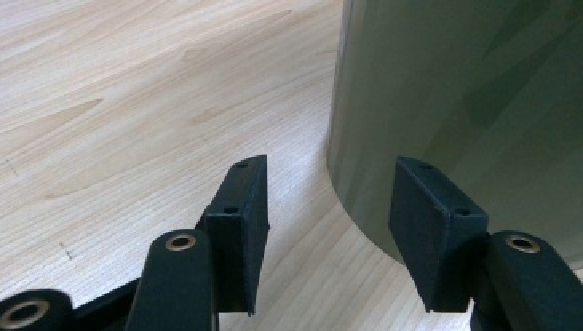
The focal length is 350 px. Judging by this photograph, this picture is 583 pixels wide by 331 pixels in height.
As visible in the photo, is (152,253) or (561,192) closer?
(152,253)

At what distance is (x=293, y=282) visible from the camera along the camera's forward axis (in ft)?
0.569

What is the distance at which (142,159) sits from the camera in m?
0.207

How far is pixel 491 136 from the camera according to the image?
0.109 m

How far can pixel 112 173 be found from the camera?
20.0cm

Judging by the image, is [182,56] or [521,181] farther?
[182,56]

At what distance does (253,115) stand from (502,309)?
0.194m

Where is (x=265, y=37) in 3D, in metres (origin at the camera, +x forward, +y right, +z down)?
(0.285, -0.021, -0.104)

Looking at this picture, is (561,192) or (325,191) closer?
(561,192)

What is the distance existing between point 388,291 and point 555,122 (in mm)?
114

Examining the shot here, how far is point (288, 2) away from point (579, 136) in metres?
0.277

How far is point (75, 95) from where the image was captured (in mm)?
231

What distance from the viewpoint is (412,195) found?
0.090 meters

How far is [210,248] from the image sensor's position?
0.234 feet

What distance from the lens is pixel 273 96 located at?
24.7 cm

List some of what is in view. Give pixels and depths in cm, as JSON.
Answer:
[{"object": "bin wall", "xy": [502, 103], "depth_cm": 10.0}]

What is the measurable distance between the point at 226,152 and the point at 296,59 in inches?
4.09

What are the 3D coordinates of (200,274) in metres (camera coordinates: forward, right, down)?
(0.063, -0.017, 0.020)
